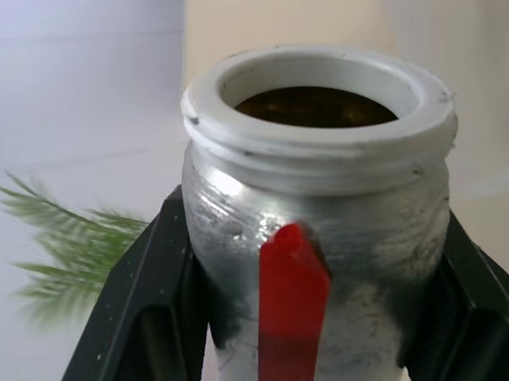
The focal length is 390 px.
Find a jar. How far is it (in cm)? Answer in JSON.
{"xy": [365, 188], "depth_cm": 5.3}
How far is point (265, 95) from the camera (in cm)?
7.0
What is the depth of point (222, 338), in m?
0.069
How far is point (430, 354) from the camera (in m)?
0.066
